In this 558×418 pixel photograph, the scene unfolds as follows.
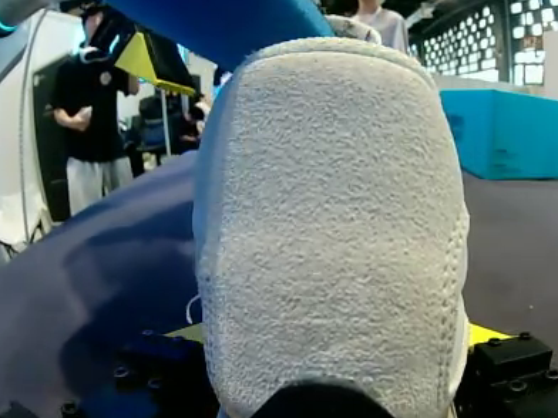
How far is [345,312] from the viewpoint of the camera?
53mm

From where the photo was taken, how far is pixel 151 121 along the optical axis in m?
3.334

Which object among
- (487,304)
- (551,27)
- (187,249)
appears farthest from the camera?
(551,27)

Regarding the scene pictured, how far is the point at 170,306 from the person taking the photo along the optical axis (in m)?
0.179

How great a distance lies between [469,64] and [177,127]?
5.841m

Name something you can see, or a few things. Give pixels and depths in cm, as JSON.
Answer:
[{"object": "shoe", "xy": [333, 218], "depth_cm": 5.8}]

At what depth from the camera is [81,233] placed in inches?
12.88

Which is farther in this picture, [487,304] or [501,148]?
[501,148]

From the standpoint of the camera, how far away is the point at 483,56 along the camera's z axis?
15.193 ft

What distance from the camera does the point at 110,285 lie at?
0.208 m

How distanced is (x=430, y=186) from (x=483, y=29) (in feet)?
23.469

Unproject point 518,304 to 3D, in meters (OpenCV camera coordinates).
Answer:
(0.138, 0.059, 0.128)

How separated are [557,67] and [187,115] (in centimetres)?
604.7

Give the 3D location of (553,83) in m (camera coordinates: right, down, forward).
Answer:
(4.551, -2.262, 3.173)

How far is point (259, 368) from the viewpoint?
0.056 meters

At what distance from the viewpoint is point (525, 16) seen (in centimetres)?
328.4

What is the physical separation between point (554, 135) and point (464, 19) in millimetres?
6972

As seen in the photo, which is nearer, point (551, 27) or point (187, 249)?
point (187, 249)
